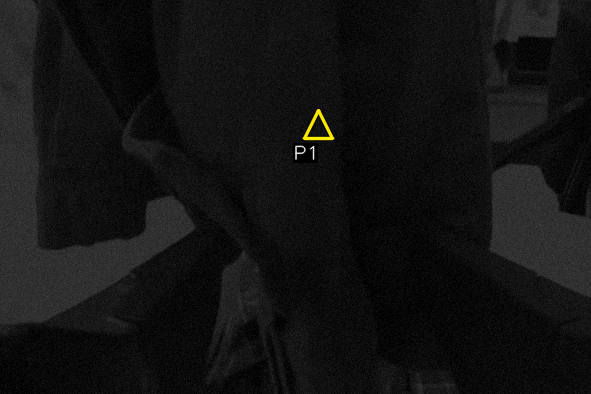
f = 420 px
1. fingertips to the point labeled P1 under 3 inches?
yes
